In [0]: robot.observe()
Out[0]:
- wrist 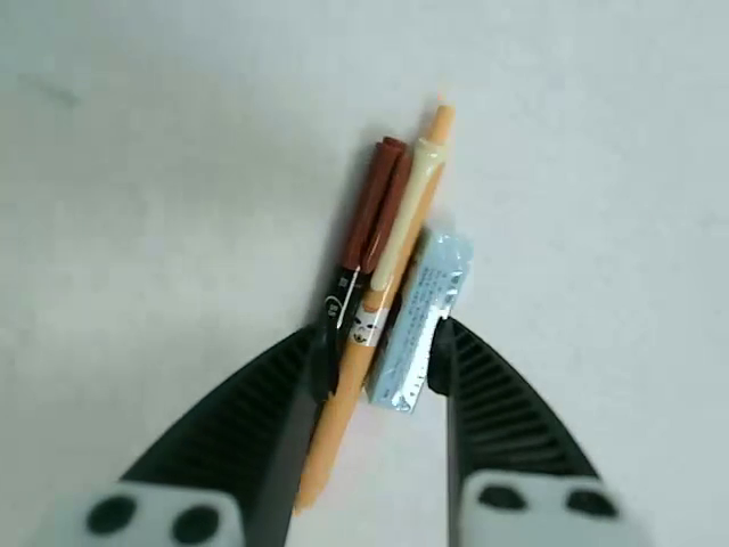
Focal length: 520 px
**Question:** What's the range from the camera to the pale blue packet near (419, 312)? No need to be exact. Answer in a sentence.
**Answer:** The distance between the lens and the pale blue packet near (419, 312) is 7 inches.

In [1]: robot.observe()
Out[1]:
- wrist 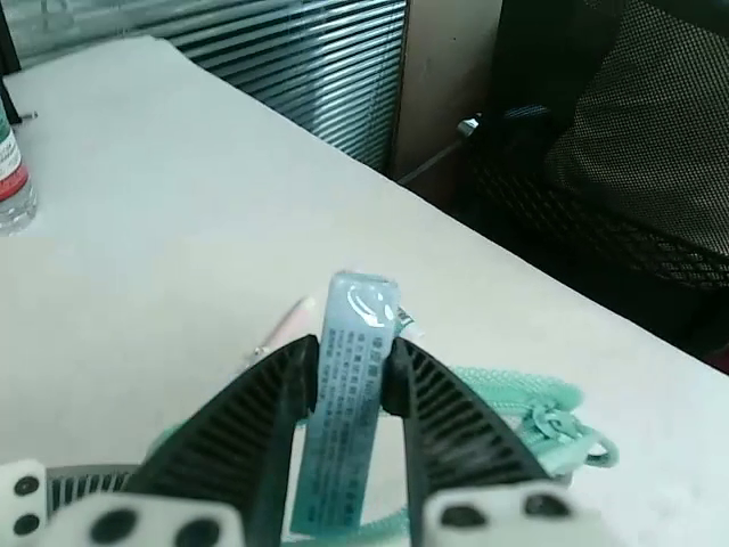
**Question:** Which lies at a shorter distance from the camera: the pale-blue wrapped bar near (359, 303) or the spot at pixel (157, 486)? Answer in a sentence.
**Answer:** Of the two, the pale-blue wrapped bar near (359, 303) and the spot at pixel (157, 486), the one nearest the camera is the spot at pixel (157, 486).

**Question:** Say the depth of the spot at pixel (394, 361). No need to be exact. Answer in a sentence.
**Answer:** The spot at pixel (394, 361) lies at roughly 5 inches from the camera.

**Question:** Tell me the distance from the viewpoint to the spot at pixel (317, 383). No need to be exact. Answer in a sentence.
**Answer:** The image puts the spot at pixel (317, 383) at a depth of 5 inches.

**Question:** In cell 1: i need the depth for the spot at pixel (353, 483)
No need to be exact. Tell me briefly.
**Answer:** The spot at pixel (353, 483) sits 6 inches from the camera.

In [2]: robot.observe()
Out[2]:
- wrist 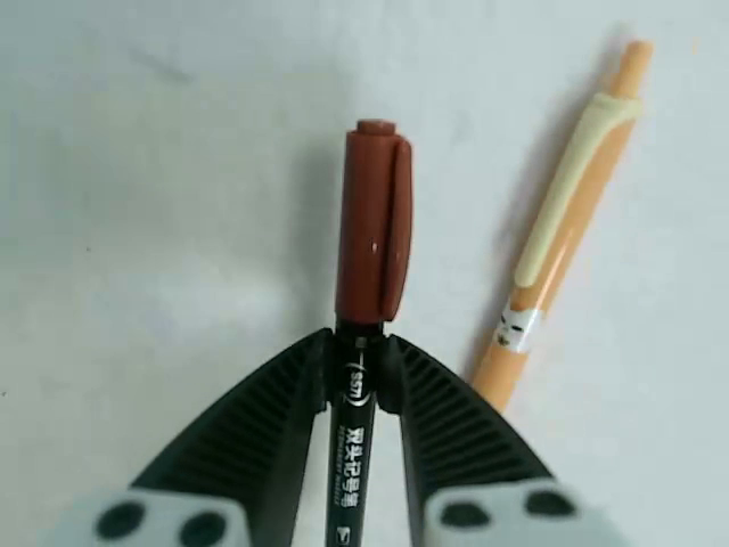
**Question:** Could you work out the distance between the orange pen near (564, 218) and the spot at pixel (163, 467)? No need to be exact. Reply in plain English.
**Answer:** Straight-line distance, the orange pen near (564, 218) to the spot at pixel (163, 467): 5 inches.

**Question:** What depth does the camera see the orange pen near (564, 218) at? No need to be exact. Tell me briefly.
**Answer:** The depth of the orange pen near (564, 218) is 6 inches.

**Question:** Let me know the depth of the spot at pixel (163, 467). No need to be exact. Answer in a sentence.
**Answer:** In this image, the depth of the spot at pixel (163, 467) is roughly 4 inches.

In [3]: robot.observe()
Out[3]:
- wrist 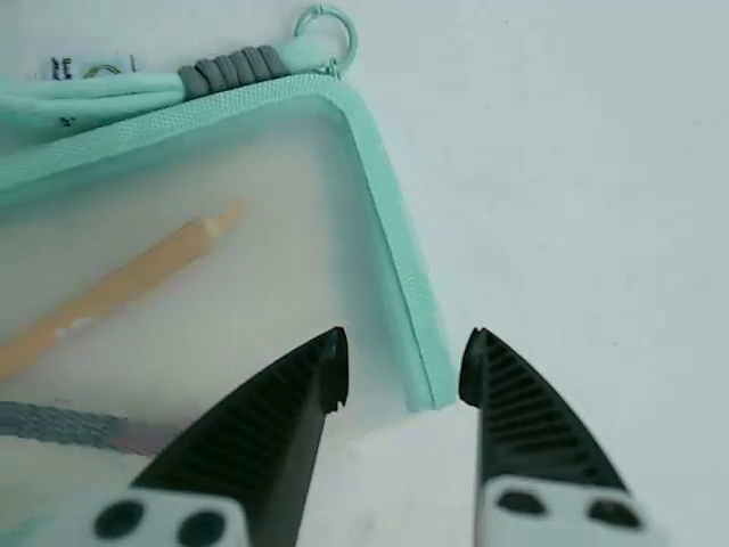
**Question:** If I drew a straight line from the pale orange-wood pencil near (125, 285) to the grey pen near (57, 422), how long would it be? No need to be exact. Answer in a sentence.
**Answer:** Between the pale orange-wood pencil near (125, 285) and the grey pen near (57, 422), the distance is 2 inches.

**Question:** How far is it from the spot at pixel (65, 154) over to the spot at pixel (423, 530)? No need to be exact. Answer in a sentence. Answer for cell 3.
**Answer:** Measured point to point, the spot at pixel (65, 154) and the spot at pixel (423, 530) are 8 inches apart.

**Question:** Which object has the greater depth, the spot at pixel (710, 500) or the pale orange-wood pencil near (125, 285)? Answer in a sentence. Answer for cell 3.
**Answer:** Of the spot at pixel (710, 500) and the pale orange-wood pencil near (125, 285), the more distant from the viewpoint is the spot at pixel (710, 500).

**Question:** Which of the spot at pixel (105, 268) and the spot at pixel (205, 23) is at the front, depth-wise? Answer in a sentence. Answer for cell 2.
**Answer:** Between the spot at pixel (105, 268) and the spot at pixel (205, 23), the one closer to the camera is the spot at pixel (205, 23).

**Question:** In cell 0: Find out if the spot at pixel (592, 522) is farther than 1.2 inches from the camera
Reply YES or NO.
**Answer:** YES.

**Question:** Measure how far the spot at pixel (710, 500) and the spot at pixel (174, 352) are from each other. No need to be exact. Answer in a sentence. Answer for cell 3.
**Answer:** Between the spot at pixel (710, 500) and the spot at pixel (174, 352), the distance is 10 inches.

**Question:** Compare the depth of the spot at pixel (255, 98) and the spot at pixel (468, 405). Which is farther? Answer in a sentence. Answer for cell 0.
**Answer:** Of the spot at pixel (255, 98) and the spot at pixel (468, 405), the one farther from the camera is the spot at pixel (255, 98).

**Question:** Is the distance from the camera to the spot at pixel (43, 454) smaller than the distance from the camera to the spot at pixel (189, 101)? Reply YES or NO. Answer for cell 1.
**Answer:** YES.

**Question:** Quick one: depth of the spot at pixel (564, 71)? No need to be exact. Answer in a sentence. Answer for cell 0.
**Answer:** The spot at pixel (564, 71) appears at a camera distance of 7 inches.

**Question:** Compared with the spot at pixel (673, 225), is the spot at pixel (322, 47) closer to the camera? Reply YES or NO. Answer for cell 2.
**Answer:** YES.

